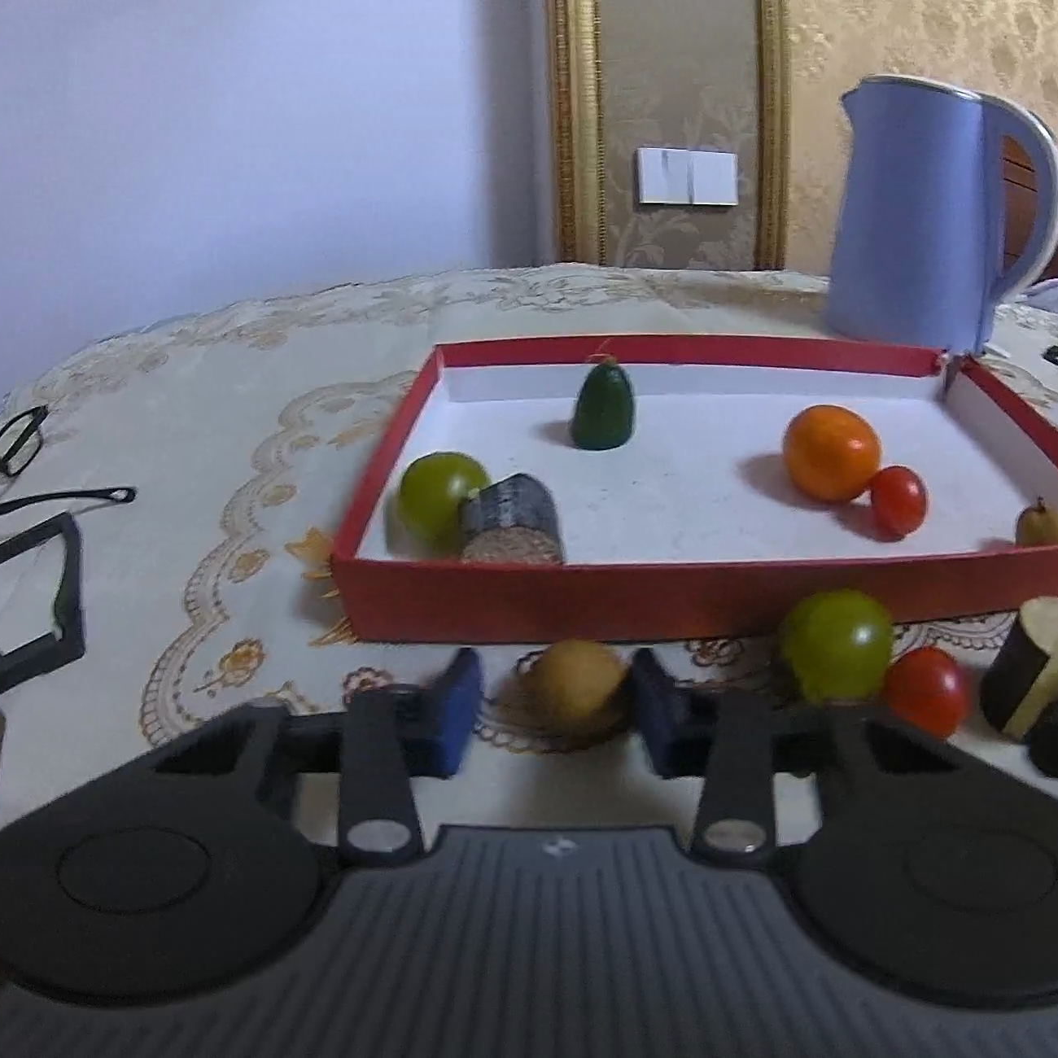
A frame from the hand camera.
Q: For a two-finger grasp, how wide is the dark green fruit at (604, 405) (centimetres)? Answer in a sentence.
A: The physical width of the dark green fruit at (604, 405) comes out to 2.8 centimetres.
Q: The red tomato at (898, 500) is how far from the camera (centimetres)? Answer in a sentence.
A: The distance between the lens and the red tomato at (898, 500) is 21.2 centimetres.
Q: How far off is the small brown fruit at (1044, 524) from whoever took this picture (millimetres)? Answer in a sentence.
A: The camera sees the small brown fruit at (1044, 524) at a depth of 186 millimetres.
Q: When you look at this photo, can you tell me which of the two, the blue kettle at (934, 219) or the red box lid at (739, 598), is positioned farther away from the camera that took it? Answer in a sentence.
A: Between the blue kettle at (934, 219) and the red box lid at (739, 598), the one lying at greater depth is the blue kettle.
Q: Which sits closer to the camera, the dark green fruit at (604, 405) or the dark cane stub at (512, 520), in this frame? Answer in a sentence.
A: Of the dark green fruit at (604, 405) and the dark cane stub at (512, 520), the one in front from the camera's view is the dark cane stub.
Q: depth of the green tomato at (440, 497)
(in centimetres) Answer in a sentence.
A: Seen from the camera, the green tomato at (440, 497) lies at a depth of 20.7 centimetres.
